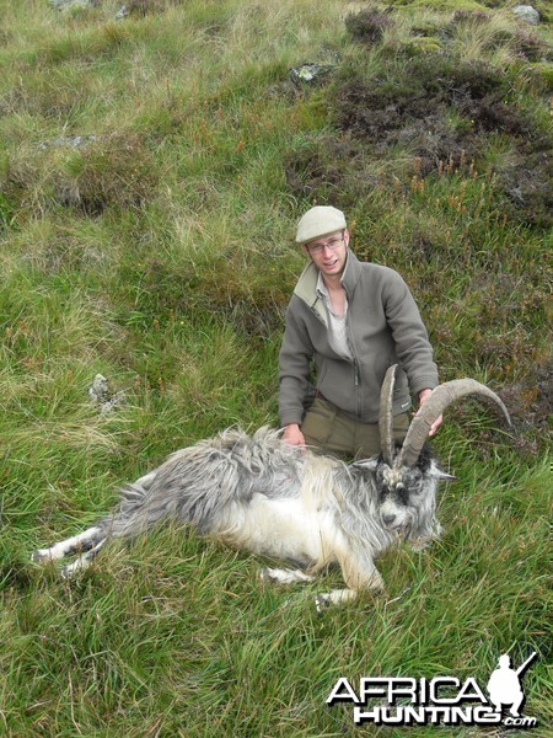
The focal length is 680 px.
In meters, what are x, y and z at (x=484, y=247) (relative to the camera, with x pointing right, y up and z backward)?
(1.82, 1.05, -5.96)

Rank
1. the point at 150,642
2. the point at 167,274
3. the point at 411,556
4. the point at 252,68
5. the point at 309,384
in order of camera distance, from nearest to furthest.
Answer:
the point at 150,642 < the point at 411,556 < the point at 309,384 < the point at 167,274 < the point at 252,68

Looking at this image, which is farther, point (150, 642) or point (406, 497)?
point (406, 497)

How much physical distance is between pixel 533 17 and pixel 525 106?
4.39m

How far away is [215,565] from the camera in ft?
12.1

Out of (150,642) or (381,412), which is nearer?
(150,642)

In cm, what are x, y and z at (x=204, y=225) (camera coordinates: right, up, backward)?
(-64, 127, -605)

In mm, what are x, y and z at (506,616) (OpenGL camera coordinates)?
(1171, -1259, -3475)

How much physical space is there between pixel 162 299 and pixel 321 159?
2190 millimetres

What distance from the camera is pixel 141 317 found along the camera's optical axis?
5.59 meters

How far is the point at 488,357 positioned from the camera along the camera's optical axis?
204 inches

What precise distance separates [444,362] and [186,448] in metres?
2.11

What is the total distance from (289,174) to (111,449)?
3.45 m

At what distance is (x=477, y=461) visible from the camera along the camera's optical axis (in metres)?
4.62

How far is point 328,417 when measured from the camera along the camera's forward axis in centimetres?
473

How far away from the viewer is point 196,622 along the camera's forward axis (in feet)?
10.9

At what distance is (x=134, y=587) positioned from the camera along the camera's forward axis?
10.9 feet

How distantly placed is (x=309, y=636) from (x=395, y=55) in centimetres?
687

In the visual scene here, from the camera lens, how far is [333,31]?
29.6 ft

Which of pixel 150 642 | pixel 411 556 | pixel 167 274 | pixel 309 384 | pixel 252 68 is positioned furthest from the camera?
pixel 252 68

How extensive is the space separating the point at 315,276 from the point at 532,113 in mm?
4046

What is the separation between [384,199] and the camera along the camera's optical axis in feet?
20.3

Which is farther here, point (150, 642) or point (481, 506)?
point (481, 506)
